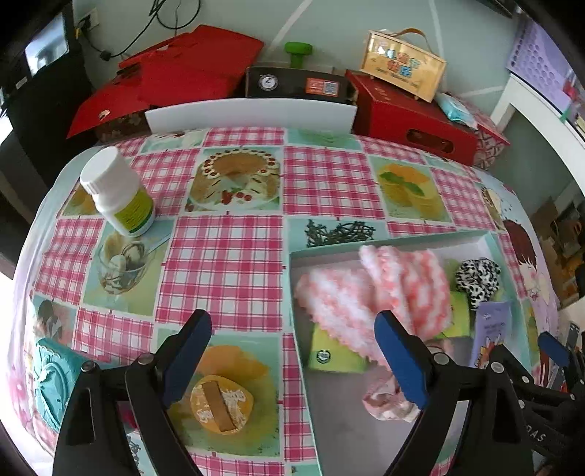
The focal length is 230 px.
Query: So how far is the spot at pixel 280,304 from the fluffy cloth at 373,296?
Result: 0.081 m
Query: So how far is the white board at 252,115 from the black case at 296,84?
Result: 0.094 m
Query: So how far is the white pill bottle at 117,190 from the spot at pixel 184,94?
Result: 0.263 m
Query: So how far is the spot at pixel 408,218 from the spot at pixel 307,372?
Result: 0.211 m
Query: So how far is the spot at pixel 228,180 from the spot at pixel 219,216?
Result: 0.055 m
